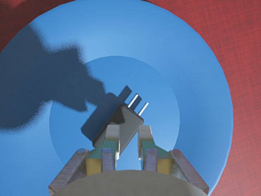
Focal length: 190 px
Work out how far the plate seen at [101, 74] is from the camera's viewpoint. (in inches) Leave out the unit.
7.0
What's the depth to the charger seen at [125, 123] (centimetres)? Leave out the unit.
16.7
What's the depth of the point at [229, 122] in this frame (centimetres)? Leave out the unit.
18.4
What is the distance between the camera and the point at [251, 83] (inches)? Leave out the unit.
8.5
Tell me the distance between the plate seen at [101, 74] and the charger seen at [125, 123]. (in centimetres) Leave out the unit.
5.3
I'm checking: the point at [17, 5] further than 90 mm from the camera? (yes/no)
Yes.
